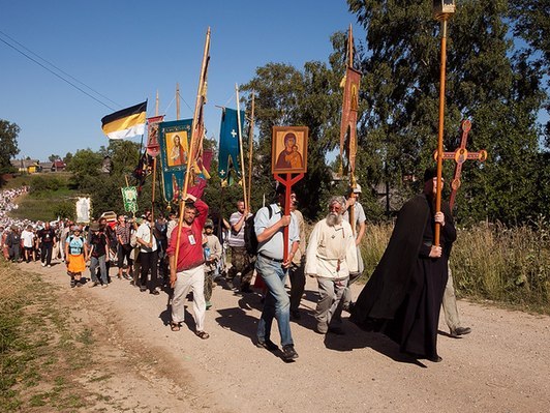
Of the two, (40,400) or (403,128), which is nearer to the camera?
(40,400)

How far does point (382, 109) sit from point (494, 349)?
26896mm

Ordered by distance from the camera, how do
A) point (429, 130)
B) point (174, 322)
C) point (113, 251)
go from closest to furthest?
point (174, 322), point (113, 251), point (429, 130)

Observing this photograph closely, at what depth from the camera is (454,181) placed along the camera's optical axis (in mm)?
7112

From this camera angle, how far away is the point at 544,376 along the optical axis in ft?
17.6

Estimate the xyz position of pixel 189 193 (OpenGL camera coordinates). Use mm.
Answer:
(-1366, 215, -8562)

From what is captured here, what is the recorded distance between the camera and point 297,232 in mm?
7088

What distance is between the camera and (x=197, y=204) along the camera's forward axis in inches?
310

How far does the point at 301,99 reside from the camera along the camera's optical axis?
36.0m

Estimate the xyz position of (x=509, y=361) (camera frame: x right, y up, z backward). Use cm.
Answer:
(256, -170, -587)

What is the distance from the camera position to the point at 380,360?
5999mm

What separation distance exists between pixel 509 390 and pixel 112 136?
11.0 m

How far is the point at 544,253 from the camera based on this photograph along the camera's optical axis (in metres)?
9.76

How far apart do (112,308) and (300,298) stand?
3884 mm

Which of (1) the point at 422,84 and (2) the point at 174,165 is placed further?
(1) the point at 422,84

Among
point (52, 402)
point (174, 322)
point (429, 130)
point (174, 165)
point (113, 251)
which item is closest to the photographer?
point (52, 402)

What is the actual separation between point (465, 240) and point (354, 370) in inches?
269

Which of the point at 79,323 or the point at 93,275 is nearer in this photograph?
the point at 79,323

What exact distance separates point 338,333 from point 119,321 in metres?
3.81

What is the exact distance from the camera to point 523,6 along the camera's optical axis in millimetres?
28875

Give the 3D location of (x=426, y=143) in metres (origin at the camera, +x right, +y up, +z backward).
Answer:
(8.24, 3.43, -29.19)

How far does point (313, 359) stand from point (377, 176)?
25042 mm

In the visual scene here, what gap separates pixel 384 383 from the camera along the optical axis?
17.2 ft
